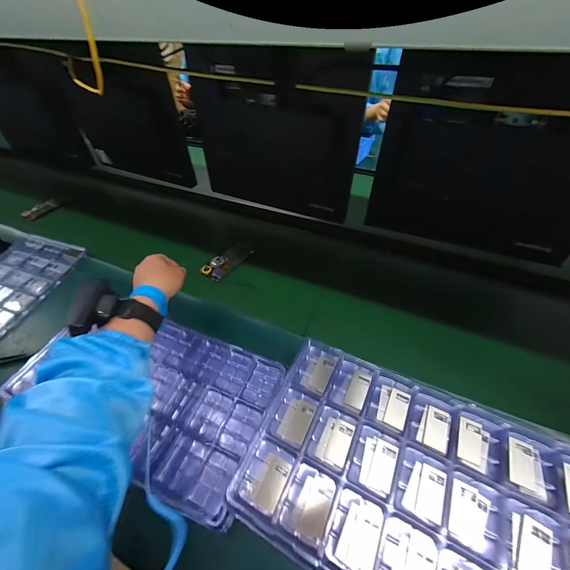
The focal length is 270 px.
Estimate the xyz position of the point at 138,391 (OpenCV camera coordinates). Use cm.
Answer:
(-15.1, 11.0, 28.5)

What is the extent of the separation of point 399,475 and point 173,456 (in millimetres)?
273

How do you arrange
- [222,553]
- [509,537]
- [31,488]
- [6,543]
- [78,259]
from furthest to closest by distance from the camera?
[78,259]
[222,553]
[509,537]
[31,488]
[6,543]

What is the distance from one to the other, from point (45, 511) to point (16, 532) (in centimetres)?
1.5

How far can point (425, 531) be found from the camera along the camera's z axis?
9.80 inches

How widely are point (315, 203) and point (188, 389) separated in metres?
0.452

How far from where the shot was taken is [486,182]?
1.537ft

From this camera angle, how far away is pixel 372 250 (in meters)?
0.678

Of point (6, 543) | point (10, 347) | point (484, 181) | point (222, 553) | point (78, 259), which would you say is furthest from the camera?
point (78, 259)

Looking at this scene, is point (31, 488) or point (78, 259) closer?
point (31, 488)

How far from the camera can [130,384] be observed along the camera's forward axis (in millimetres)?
275

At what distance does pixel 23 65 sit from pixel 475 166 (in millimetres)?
1139

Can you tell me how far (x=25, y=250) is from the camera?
68.4 centimetres

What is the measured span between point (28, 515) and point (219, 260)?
51.4 cm

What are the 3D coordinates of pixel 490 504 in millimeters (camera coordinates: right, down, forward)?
(195, 209, 261)

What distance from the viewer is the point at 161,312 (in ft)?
1.207

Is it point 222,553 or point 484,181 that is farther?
point 484,181

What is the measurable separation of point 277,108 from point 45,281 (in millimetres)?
624

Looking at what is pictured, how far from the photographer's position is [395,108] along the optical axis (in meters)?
0.465

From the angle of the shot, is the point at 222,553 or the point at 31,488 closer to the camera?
the point at 31,488

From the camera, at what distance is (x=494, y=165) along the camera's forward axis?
44.9 cm

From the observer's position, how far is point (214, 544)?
13.10 inches

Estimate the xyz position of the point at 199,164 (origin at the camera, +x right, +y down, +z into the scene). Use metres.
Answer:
(-0.233, -0.330, 0.750)
